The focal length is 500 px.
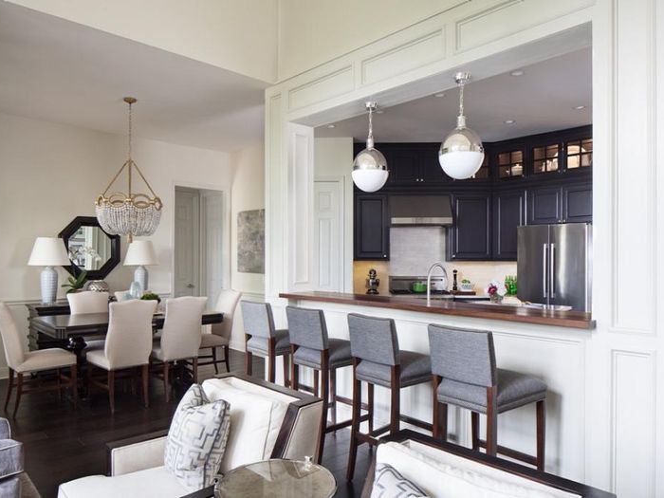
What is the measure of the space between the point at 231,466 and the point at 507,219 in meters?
5.26

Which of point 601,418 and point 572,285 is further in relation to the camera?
point 572,285

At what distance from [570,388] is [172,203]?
5.67m

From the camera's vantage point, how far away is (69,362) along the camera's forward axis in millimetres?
4467

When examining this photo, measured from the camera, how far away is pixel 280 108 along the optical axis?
14.6 ft

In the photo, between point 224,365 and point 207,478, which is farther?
point 224,365

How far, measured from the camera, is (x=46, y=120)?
227 inches

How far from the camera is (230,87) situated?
457 centimetres

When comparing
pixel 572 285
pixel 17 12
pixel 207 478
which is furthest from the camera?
pixel 572 285

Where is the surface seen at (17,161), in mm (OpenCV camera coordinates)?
(-3522, -978, 5590)

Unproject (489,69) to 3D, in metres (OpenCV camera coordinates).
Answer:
(0.98, -1.11, 3.07)

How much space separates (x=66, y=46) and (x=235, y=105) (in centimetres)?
178

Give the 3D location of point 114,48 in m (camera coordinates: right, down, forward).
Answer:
(-1.62, -1.49, 3.71)

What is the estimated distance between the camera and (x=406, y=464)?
146 centimetres

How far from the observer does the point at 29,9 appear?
10.2 feet

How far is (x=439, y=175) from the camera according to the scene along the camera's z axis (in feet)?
21.5

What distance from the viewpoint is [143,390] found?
15.0ft

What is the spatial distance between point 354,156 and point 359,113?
243cm

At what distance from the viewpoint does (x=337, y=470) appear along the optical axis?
10.2 ft

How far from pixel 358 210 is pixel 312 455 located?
469cm

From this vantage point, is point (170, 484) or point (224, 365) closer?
point (170, 484)

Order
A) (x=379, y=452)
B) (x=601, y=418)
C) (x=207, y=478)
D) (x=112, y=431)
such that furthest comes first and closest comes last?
(x=112, y=431), (x=601, y=418), (x=207, y=478), (x=379, y=452)

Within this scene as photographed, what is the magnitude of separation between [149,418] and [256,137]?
12.4 ft
